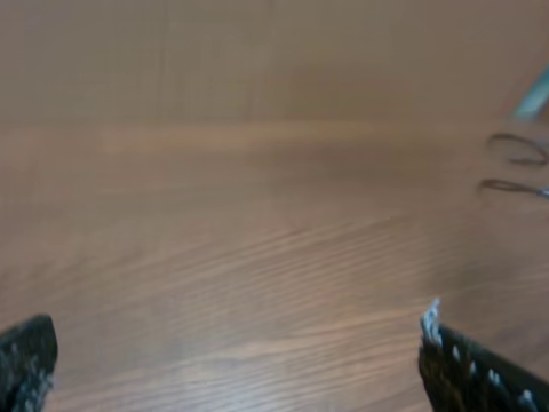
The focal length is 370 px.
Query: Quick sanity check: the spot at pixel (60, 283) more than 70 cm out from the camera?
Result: Nope
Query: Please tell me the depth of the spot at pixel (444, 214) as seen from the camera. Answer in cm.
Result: Somewhere near 52.8 cm.
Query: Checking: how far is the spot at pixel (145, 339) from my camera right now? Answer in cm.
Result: 29.1 cm.
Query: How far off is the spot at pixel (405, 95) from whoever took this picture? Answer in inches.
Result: The depth is 28.9 in.
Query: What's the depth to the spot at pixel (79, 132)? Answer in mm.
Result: 488 mm from the camera.
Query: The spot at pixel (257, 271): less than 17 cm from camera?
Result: Nope
